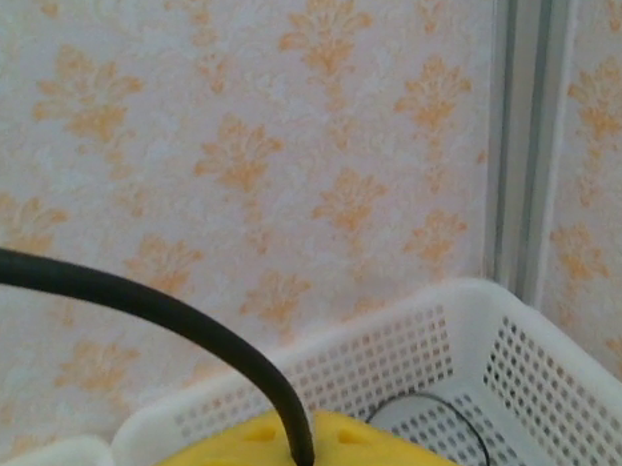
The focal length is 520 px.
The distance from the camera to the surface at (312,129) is 13.7 inches.
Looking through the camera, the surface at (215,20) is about 11.5 inches away.
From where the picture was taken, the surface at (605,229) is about 14.4 inches away.
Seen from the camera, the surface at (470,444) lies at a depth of 17.5 inches.
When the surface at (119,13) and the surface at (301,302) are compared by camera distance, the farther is the surface at (301,302).
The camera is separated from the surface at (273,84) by 12.7 inches.
